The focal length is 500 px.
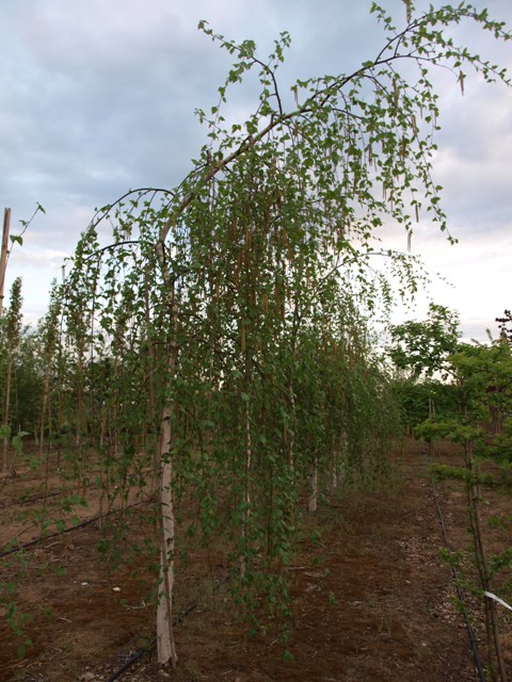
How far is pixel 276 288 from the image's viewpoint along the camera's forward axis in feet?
9.46

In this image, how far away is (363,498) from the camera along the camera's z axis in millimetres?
9898

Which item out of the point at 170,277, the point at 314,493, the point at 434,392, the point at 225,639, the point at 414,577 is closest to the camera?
the point at 170,277

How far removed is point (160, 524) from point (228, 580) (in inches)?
109

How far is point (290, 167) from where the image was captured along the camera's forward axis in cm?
288

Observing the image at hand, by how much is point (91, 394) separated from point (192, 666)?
84.5 inches

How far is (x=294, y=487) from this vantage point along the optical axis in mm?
3283

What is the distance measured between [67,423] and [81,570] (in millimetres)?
3999

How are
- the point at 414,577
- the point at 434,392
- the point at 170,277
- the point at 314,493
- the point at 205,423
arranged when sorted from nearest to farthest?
the point at 205,423, the point at 170,277, the point at 434,392, the point at 414,577, the point at 314,493

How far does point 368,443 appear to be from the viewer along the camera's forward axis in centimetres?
909

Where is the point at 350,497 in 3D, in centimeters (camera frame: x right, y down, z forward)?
(192, 317, 1015)

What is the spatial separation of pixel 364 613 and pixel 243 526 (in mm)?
2615

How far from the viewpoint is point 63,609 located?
486cm

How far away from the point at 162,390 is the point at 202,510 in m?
0.73

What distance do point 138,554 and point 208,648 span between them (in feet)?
4.84

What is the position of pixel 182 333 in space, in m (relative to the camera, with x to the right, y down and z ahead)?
(-0.45, -0.05, 3.10)

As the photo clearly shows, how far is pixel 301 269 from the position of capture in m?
3.12

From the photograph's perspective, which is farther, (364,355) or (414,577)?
(364,355)

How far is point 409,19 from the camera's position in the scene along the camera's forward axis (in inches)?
113

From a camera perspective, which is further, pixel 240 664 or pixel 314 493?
pixel 314 493

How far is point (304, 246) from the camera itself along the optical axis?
2969mm

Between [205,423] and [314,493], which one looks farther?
[314,493]

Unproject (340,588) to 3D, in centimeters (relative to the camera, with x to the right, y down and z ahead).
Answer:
(91, 266, 536)
